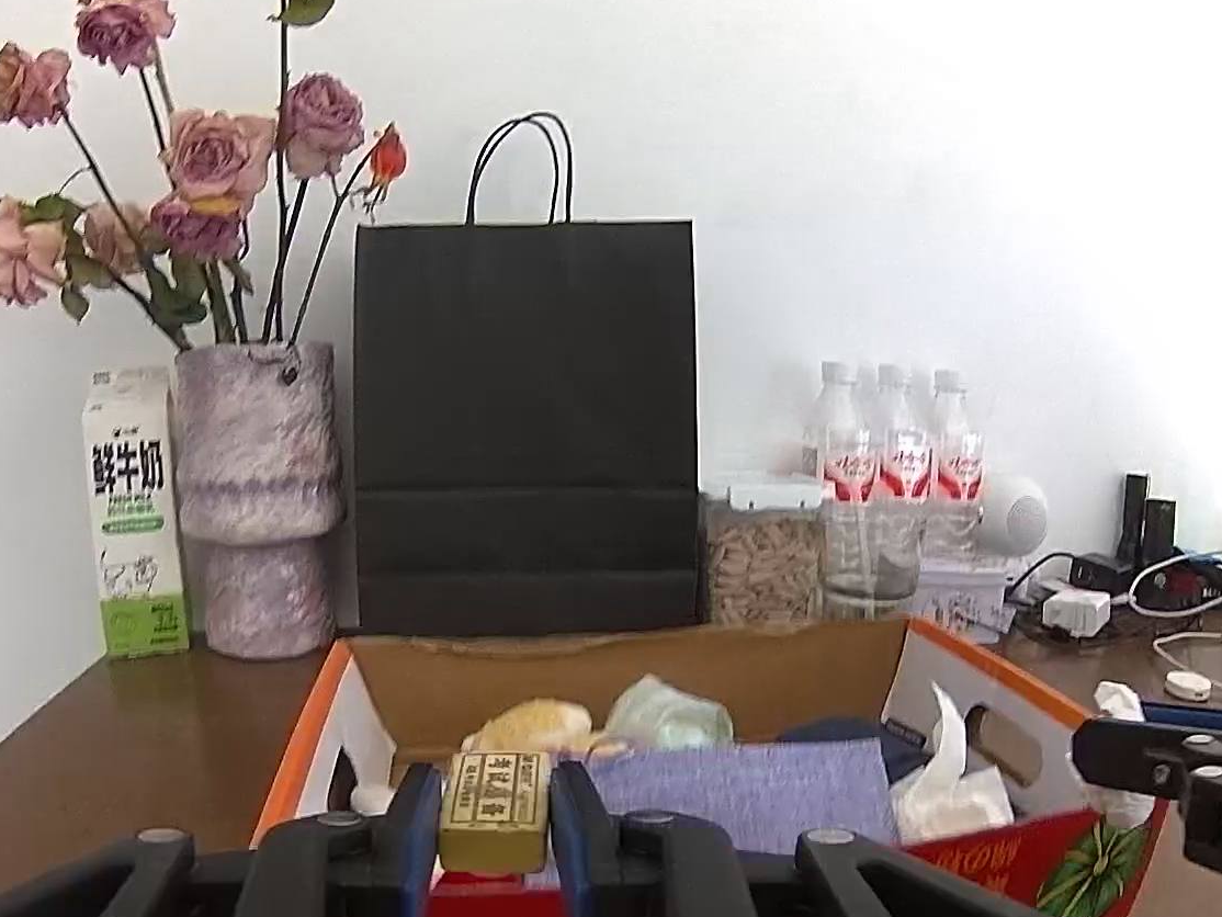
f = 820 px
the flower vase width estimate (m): 0.13
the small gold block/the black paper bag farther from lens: black paper bag
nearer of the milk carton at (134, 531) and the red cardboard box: red cardboard box
